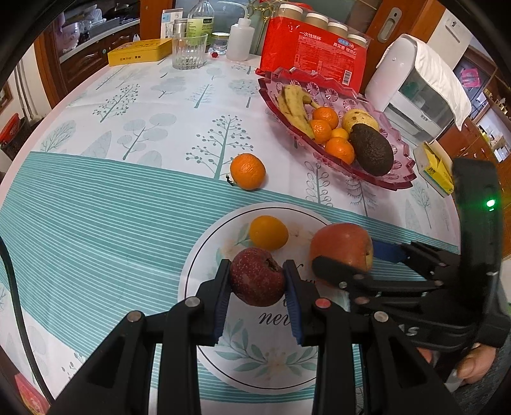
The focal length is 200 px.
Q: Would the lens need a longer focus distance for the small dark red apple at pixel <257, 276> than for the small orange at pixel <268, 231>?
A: No.
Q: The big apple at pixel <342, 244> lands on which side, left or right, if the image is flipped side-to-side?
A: Left.
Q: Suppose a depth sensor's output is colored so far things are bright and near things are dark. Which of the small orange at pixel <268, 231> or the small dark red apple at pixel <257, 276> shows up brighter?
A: The small orange.
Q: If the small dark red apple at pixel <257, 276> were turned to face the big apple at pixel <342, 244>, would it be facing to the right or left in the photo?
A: Right.
